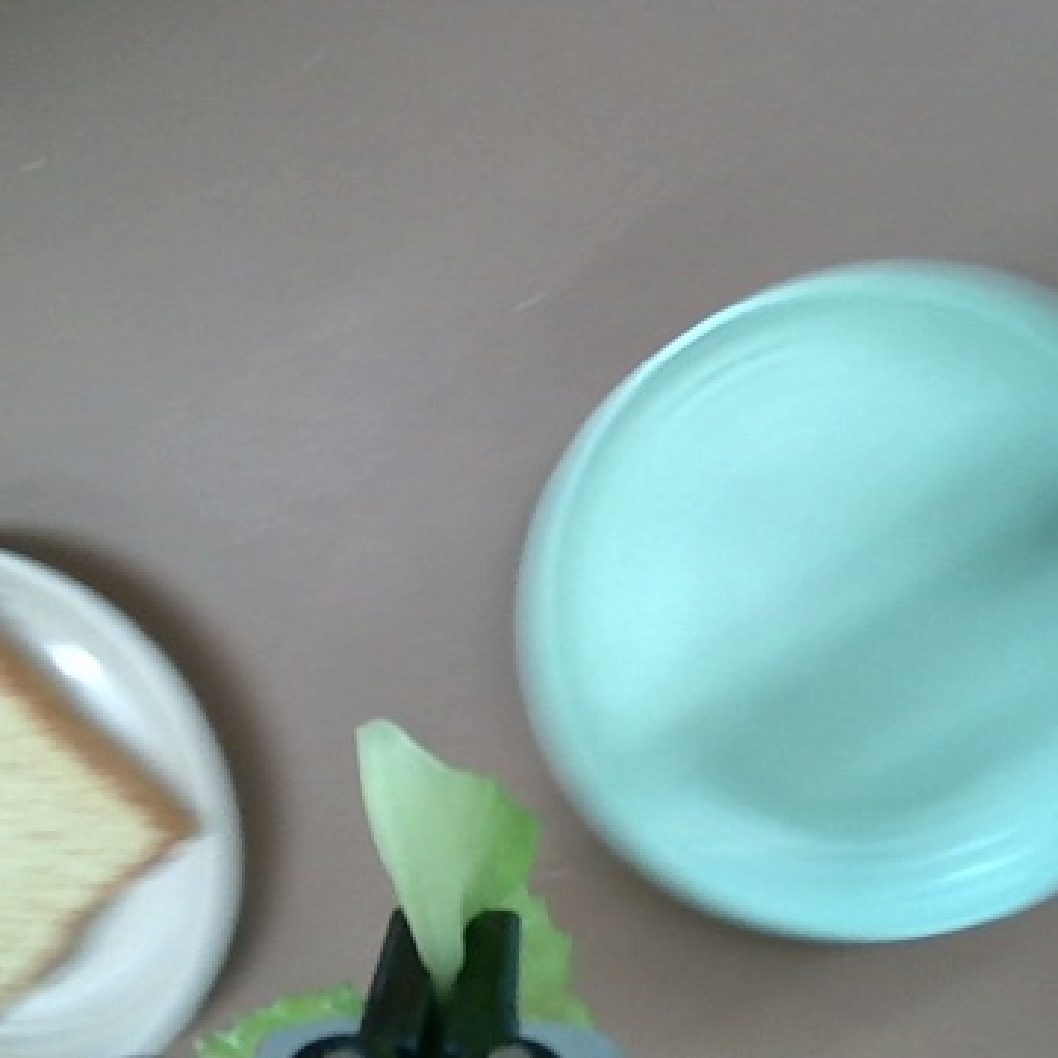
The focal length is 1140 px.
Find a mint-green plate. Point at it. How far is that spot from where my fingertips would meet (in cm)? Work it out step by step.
Where the fingertips would meet: at (460, 980), depth ≈ 16.4 cm
Mint-green plate: at (876, 617), depth ≈ 34.9 cm
Forward = object depth - fingertip depth = 34.9 - 16.4 = 18.5 cm
Right of the fingertips ≈ 11.5 cm
Down from the fingertips ≈ -4.4 cm
Straight-line distance = √(forward² + right² + down²) = √(18.5² + 11.5² + (-4.4)²) = 22.2 cm
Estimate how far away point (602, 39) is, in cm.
34.0
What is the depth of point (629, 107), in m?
0.342
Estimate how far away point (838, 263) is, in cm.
34.2
